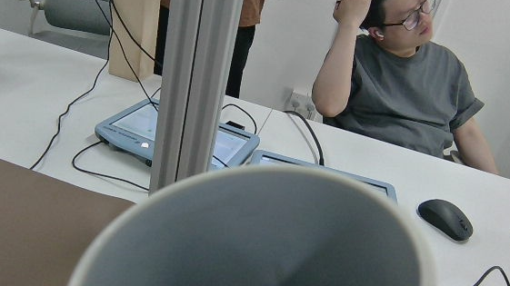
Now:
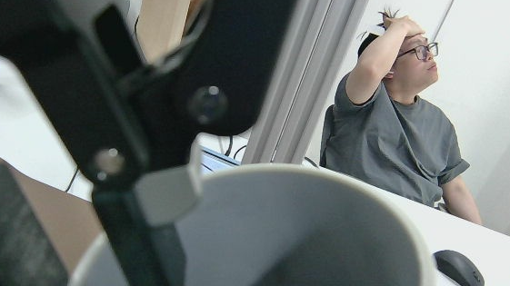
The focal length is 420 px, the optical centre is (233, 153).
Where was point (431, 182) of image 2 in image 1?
[440, 129]
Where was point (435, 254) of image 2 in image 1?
[421, 206]
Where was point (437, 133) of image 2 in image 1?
[443, 79]
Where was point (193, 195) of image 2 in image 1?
moved
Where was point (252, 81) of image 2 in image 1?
moved
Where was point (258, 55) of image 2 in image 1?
moved
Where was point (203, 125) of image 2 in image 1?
moved
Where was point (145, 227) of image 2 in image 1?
out of view
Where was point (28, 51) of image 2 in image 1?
on the gripper
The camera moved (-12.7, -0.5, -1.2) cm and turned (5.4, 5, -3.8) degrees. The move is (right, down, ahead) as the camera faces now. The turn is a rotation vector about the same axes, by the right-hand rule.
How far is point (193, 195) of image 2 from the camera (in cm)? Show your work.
In image 1: it moved, so can't triangulate
Estimated depth ≈ 8.7 cm
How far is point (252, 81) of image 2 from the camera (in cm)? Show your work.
In image 1: it moved, so can't triangulate
Estimated depth ≈ 7.1 cm
